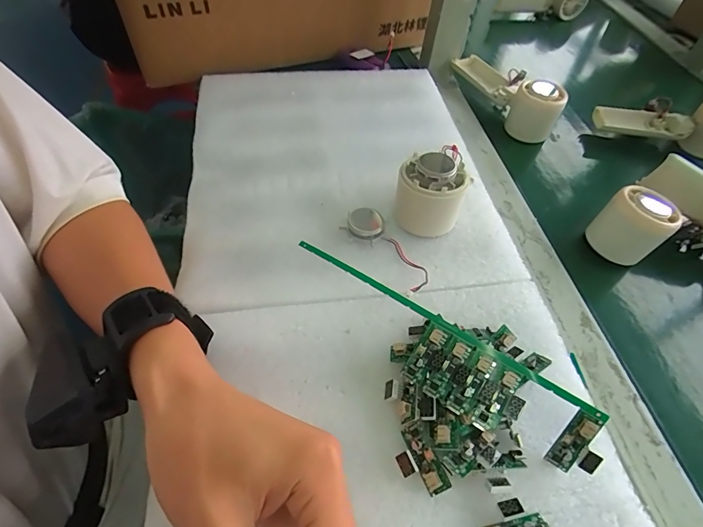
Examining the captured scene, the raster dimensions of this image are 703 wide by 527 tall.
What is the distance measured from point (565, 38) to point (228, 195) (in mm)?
731

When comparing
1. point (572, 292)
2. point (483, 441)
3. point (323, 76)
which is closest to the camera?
point (483, 441)

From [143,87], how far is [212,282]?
3.357 ft

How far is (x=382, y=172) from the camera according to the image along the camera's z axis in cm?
38.2

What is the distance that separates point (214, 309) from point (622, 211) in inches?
14.12

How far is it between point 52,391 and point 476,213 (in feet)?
1.05

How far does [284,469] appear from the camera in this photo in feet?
0.55

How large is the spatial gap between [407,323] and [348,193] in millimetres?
141

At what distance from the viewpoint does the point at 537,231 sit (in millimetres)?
391

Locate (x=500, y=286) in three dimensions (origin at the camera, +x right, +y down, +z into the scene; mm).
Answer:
(115, 18, 307)

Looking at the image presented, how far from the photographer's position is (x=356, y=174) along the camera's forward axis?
0.38m

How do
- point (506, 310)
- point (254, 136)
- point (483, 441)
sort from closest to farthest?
point (483, 441)
point (506, 310)
point (254, 136)

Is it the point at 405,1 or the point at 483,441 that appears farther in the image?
the point at 405,1

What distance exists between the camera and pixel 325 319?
285 mm

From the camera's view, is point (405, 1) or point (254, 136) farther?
point (405, 1)

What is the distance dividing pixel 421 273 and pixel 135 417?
0.968 feet

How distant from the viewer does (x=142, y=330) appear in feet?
0.71

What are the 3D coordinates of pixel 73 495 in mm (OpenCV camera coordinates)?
(-209, 174, 300)

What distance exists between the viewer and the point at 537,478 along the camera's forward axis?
232mm

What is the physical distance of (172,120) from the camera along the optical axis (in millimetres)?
1211

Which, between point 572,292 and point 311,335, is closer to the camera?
point 311,335

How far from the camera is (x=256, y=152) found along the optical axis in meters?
0.40

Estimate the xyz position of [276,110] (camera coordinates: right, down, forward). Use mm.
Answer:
(-85, -172, 448)
